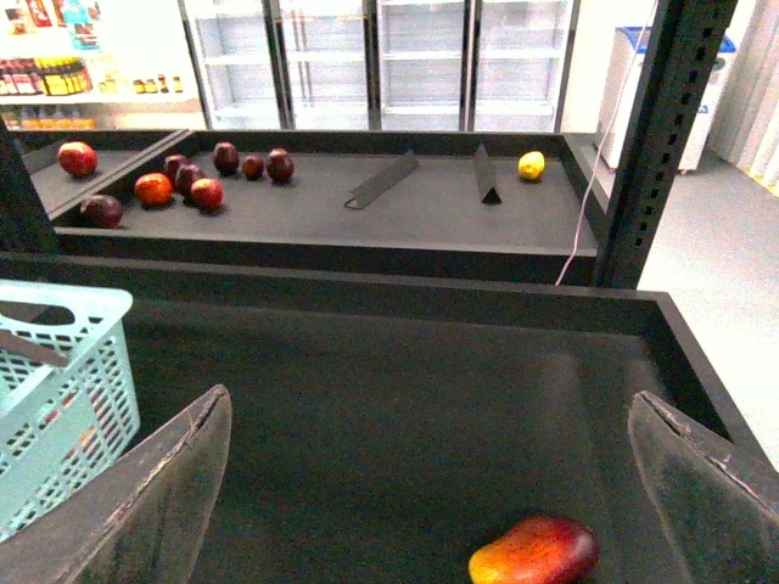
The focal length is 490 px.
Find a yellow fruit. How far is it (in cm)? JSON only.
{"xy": [531, 164], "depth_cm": 130.3}
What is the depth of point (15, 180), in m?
0.853
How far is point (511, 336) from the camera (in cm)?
78.2
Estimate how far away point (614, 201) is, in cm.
71.9
